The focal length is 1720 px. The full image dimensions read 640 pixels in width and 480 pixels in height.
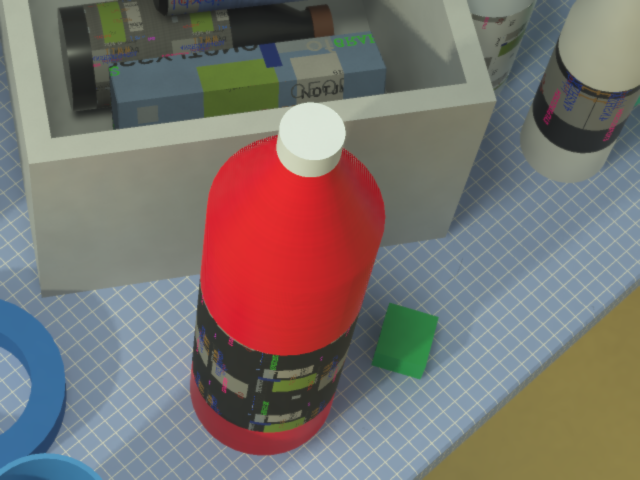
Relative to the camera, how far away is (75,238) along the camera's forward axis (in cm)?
100.3

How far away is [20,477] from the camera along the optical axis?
0.934 metres

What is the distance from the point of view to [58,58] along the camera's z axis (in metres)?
1.140

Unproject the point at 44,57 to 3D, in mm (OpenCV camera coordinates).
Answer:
(-182, -121, 1139)

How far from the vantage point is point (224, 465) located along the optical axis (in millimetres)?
1029

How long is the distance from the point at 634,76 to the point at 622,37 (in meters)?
0.034

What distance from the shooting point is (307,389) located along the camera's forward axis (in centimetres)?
95.0

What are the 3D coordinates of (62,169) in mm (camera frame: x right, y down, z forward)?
(-138, -38, 927)

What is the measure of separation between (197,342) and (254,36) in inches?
8.90

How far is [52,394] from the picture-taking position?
1.012 m

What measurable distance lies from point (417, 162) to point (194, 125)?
0.480 ft

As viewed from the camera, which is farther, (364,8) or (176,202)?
(364,8)

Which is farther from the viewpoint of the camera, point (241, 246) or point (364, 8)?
point (364, 8)

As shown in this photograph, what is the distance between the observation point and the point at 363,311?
3.555 feet

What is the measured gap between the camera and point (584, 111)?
1062 mm

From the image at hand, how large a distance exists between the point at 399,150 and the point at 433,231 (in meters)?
0.122

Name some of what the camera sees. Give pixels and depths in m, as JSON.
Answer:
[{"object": "block", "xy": [405, 341], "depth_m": 1.055}]

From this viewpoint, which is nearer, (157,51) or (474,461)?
(157,51)
